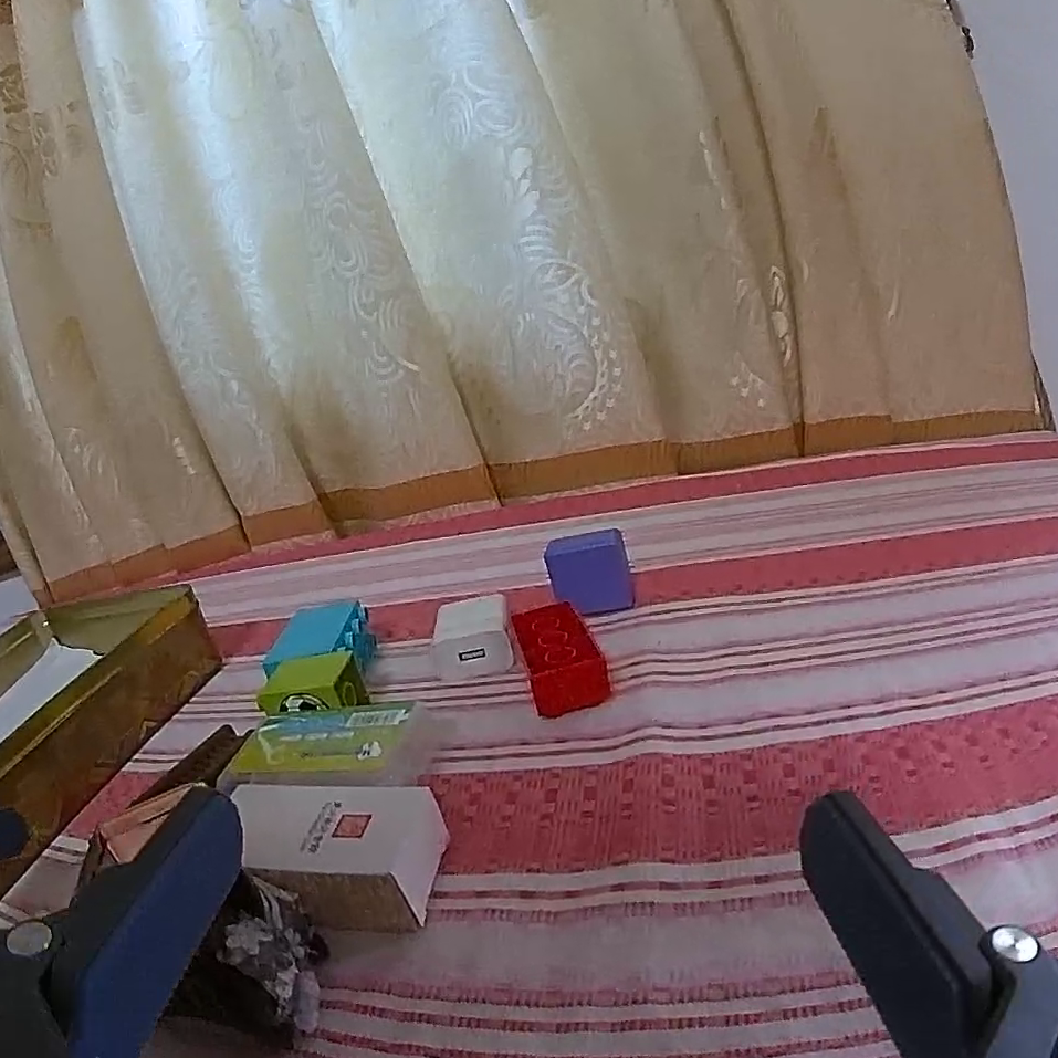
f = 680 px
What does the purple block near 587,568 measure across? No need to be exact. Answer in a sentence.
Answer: The estimated width of the purple block near 587,568 is 4 centimetres.
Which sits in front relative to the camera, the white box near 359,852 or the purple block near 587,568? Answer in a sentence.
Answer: Of the white box near 359,852 and the purple block near 587,568, the shallower in depth is the white box.
